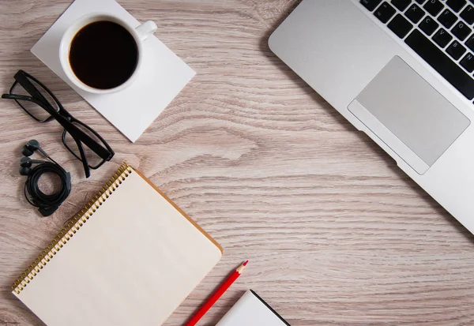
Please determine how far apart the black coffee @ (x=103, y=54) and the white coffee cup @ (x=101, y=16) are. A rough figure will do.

39mm.

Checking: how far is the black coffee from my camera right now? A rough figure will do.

752mm.

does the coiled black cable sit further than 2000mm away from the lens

Nope.

